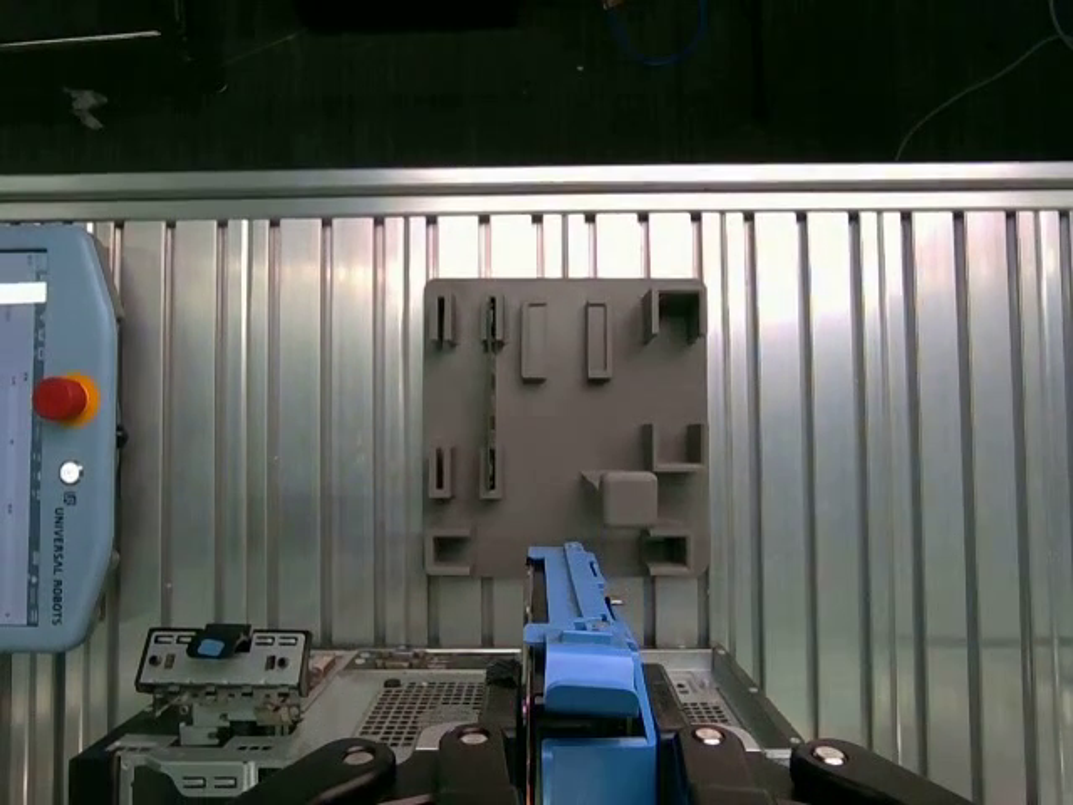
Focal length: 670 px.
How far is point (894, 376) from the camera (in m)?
0.494
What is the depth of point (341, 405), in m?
0.491
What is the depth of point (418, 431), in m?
0.490
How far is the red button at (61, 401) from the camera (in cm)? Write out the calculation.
Actual span ≈ 2.9 cm
Edges: (61, 378), (61, 421)
Span in pixels = 421 - 378 = 43 px
Depth = focal length · actual span / span in pixels = 670 · 2.9 / 43 = 45.2 cm
